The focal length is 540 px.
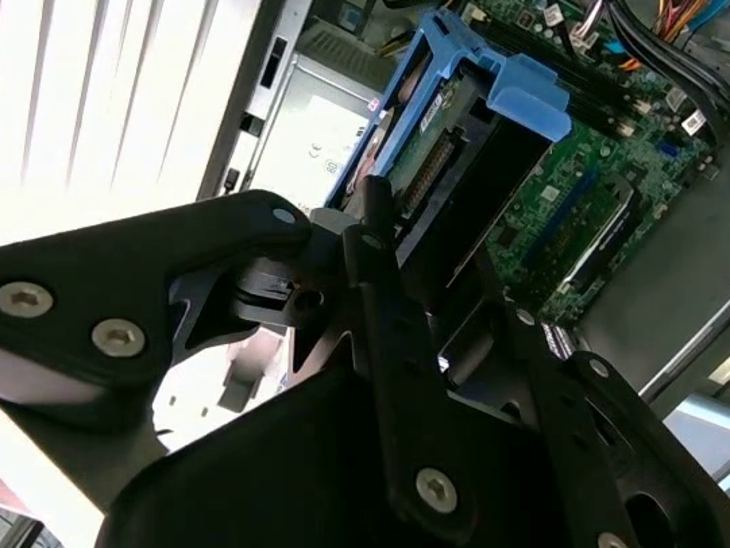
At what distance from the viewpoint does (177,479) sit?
61 mm

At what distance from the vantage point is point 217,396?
2.081 feet

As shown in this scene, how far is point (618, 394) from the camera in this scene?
113mm

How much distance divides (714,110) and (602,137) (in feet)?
0.30

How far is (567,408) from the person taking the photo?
93 mm

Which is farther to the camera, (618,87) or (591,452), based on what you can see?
(618,87)

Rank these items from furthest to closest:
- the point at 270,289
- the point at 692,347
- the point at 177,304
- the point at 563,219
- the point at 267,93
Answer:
the point at 563,219
the point at 692,347
the point at 267,93
the point at 270,289
the point at 177,304

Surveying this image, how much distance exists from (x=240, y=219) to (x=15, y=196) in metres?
0.52

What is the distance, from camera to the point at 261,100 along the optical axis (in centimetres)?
28.9

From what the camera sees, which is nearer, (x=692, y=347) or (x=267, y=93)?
(x=267, y=93)

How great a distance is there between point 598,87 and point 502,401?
1.254 ft

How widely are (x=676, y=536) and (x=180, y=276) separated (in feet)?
0.31

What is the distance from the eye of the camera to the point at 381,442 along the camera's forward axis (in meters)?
0.07

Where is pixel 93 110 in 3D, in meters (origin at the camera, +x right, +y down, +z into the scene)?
(-0.237, -0.144, 0.468)

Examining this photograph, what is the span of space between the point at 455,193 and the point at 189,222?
6.3 centimetres

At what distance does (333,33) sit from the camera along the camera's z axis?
0.40m

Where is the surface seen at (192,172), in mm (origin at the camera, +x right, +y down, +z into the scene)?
(-159, -94, 493)

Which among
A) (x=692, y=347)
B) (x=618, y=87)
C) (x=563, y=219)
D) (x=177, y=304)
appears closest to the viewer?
(x=177, y=304)

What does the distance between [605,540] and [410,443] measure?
0.03 m

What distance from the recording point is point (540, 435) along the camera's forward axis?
86mm

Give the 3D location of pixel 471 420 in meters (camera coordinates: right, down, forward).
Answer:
(0.018, 0.024, 0.089)

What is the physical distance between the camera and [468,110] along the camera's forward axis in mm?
125
